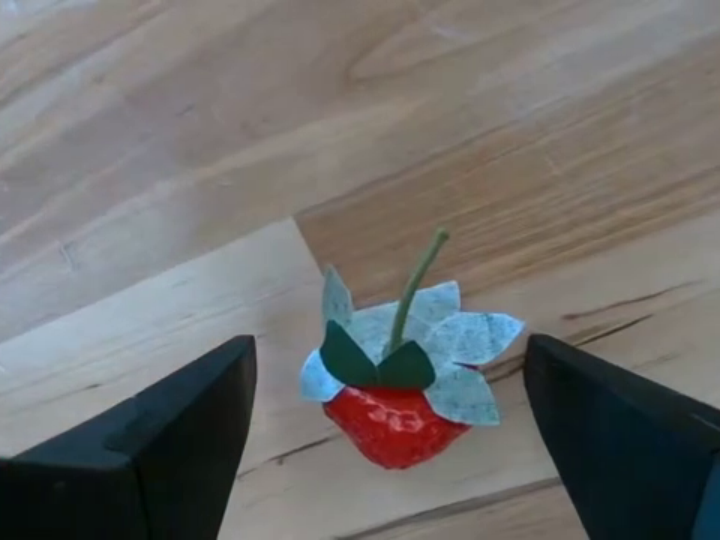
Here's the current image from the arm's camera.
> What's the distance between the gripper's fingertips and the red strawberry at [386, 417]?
20 mm in a straight line.
